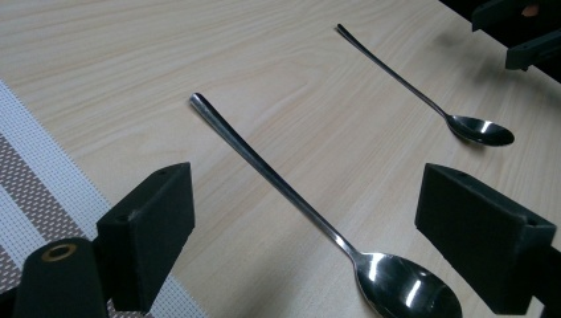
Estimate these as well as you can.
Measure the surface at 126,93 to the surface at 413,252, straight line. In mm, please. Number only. 193
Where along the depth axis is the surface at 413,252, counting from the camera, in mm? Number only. 169
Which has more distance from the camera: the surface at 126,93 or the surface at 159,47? surface at 159,47
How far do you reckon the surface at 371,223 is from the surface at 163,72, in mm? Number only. 161
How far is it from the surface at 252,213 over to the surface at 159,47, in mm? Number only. 133
